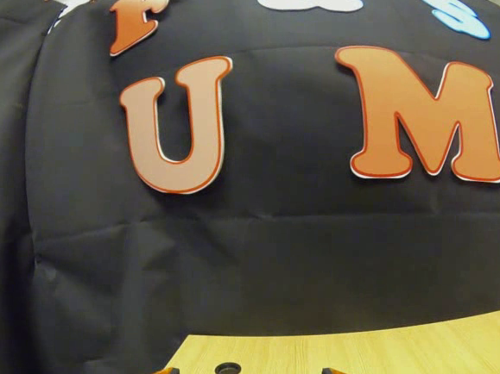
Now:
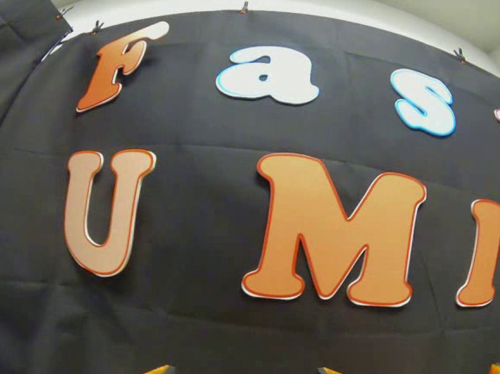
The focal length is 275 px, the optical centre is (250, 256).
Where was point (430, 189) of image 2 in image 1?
[493, 78]
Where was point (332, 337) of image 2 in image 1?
[445, 216]
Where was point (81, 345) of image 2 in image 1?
[177, 281]
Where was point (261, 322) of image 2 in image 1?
[375, 207]
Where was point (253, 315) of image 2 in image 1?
[366, 201]
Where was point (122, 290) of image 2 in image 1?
[216, 204]
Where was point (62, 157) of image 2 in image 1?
[110, 97]
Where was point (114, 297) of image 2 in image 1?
[208, 214]
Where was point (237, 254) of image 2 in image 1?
[336, 141]
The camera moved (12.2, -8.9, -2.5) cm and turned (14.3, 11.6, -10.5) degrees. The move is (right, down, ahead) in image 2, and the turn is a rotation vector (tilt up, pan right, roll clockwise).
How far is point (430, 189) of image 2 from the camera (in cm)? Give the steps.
Match in image 1: (493, 78)
Lens distortion: too large to triangulate
Depth: about 50.8 cm
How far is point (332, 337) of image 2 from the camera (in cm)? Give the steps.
Match in image 1: (445, 216)
Lens distortion: too large to triangulate
Depth: about 55.8 cm
